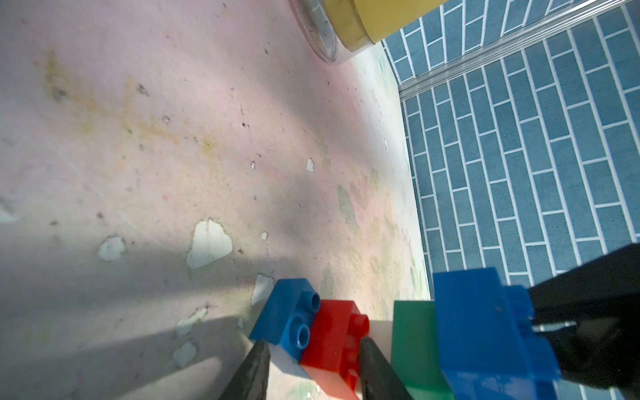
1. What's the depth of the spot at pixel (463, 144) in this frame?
approx. 62.1 centimetres
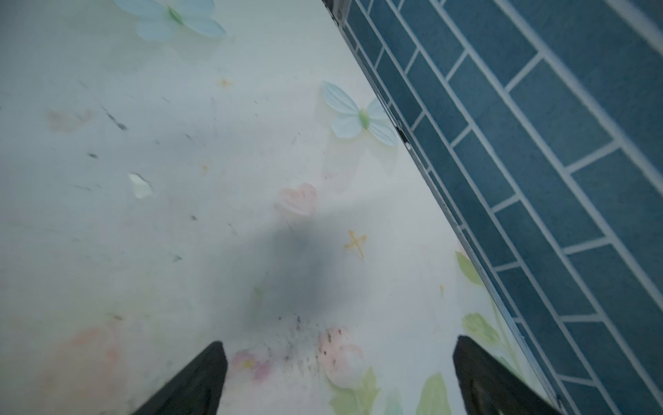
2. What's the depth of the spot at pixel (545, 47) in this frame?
approx. 20.8 centimetres
